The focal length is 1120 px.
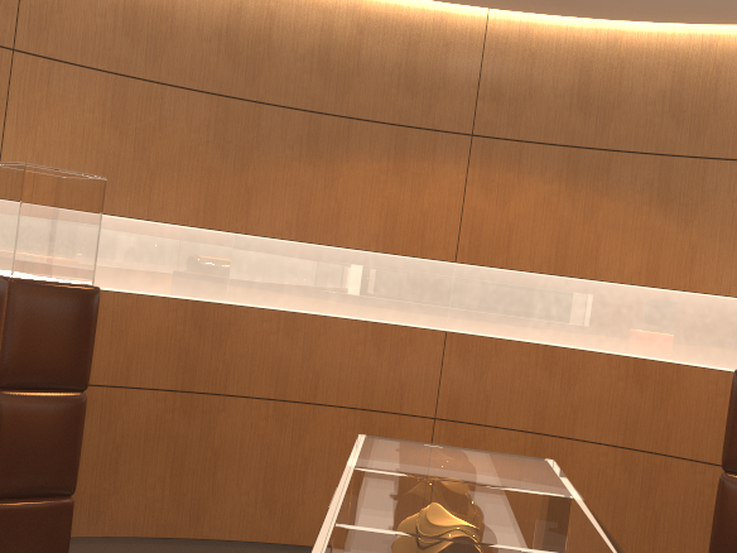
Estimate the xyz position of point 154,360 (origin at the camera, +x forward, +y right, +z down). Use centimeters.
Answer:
(622, -118, 47)

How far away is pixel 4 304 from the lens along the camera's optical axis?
4.89 meters

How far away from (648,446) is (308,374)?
6.47 ft

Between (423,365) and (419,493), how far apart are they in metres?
3.97

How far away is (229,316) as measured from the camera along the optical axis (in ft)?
20.9

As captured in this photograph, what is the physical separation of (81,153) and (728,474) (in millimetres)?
3645

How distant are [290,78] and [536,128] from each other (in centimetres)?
144

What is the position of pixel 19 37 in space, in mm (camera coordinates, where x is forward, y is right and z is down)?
(5711, -1744, -1195)

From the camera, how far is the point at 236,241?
6360 millimetres

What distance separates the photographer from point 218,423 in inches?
250

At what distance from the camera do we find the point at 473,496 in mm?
2594

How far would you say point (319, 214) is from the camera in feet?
21.2

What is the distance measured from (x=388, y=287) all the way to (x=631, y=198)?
1481 millimetres

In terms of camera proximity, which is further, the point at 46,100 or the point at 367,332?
the point at 367,332

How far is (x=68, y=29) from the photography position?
5.86m

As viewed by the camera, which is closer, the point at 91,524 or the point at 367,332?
the point at 91,524

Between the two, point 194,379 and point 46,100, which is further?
point 194,379

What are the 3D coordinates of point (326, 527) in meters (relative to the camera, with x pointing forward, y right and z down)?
(2.10, -0.08, 0.47)

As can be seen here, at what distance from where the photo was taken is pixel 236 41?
631 cm

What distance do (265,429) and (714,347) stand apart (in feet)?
8.41

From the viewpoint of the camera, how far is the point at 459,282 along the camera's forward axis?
6513mm
